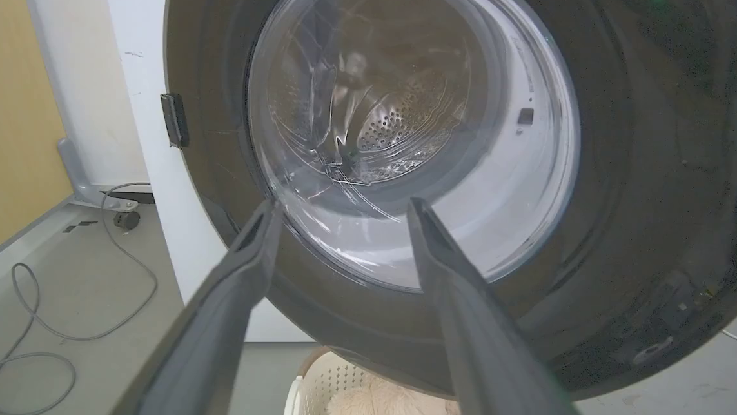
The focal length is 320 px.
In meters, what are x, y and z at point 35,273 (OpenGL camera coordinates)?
(-0.838, -0.171, -0.723)

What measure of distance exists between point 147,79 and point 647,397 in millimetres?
983

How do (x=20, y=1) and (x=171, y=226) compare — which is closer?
(x=171, y=226)

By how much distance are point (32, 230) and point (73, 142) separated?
28.0cm

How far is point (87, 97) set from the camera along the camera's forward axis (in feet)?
2.663

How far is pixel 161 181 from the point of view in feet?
1.339

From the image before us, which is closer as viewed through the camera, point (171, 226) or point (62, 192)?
point (171, 226)

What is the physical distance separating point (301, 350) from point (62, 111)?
37.56 inches

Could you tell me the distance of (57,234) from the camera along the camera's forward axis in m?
0.850

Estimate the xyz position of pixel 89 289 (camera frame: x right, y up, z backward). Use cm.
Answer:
(-66.6, -19.7, -70.6)

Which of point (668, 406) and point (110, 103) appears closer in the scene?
point (668, 406)

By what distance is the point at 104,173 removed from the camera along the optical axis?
94.0 centimetres

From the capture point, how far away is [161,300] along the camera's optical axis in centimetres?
69.9

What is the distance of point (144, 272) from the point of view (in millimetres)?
767

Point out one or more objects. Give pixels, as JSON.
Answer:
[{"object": "door", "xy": [618, 159]}]

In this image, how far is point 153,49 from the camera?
32.4 cm

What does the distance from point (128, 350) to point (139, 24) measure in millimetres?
602

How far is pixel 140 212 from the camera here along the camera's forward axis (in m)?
0.962
